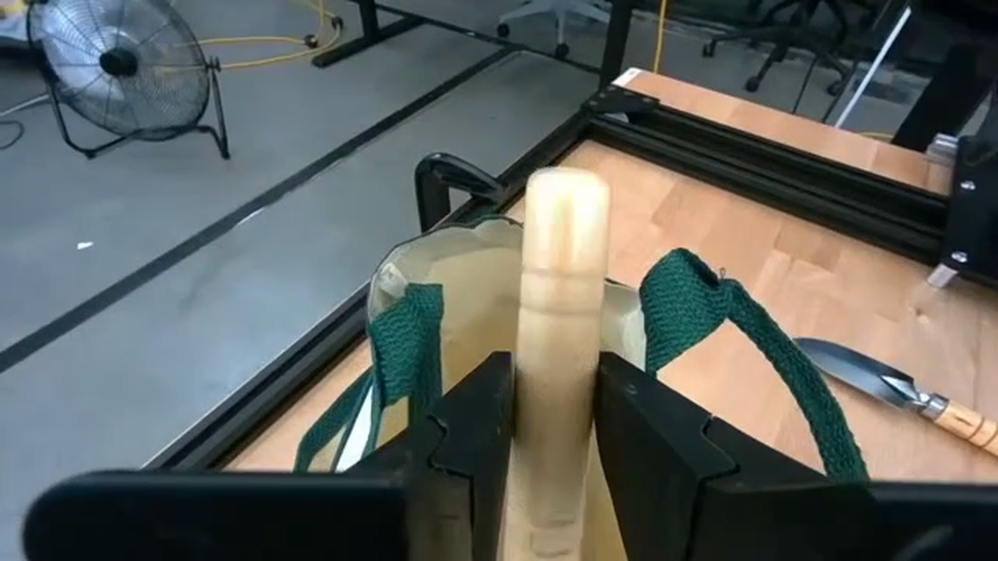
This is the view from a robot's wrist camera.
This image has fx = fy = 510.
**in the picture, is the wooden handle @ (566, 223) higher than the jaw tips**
Yes.

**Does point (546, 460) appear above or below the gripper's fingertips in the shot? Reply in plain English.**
In the shot, point (546, 460) is below the gripper's fingertips.

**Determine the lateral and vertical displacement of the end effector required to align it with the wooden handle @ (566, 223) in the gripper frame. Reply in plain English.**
The alignment correction needed for the wooden handle @ (566, 223) in the gripper's own frame is 0.002m to the right and 0.034m up.

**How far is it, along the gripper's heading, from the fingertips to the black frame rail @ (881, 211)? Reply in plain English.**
The axial distance from the jaws to the black frame rail @ (881, 211) is 0.312m.

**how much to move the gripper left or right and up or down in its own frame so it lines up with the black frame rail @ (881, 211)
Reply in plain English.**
To line the gripper up with the black frame rail @ (881, 211) in its own frame, it should move 0.300m to the right and 0.028m down.

